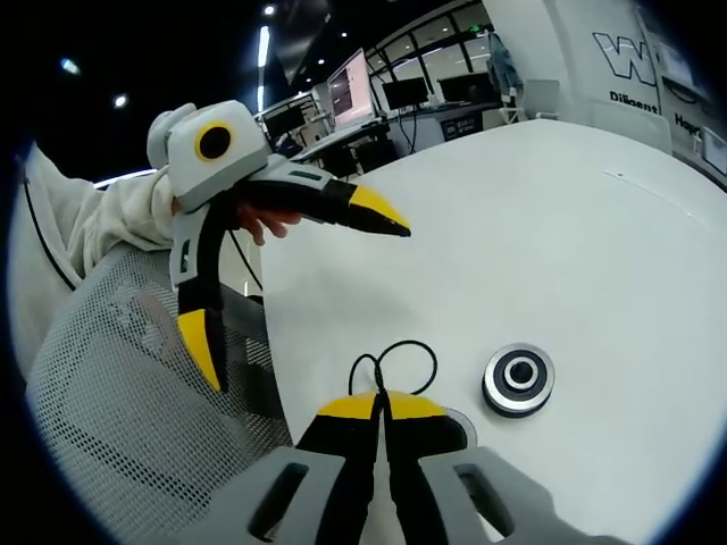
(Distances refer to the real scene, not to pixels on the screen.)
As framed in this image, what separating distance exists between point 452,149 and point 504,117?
6.589 ft

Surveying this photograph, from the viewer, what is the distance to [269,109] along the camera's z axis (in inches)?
136.75

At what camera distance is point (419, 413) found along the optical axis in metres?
0.080

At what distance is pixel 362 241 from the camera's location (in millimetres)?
302

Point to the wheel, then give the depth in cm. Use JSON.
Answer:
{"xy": [519, 380], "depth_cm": 10.2}

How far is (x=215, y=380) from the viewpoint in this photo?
0.318ft

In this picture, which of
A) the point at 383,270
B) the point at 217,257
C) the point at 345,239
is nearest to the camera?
the point at 217,257

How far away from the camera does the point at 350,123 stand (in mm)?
687

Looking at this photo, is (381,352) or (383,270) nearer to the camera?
(381,352)

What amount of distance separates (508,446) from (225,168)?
0.245 metres

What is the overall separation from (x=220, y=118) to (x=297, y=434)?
217 millimetres

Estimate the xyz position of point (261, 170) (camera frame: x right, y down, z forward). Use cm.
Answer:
(-8.8, -8.5, 16.1)

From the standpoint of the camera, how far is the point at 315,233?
0.377m

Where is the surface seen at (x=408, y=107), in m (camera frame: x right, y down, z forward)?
(0.373, -1.882, 2.133)

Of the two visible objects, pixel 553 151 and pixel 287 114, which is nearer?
pixel 553 151

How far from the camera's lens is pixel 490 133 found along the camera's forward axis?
0.584 meters

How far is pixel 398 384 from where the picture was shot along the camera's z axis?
0.480 feet

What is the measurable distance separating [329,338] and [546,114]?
7.284 ft
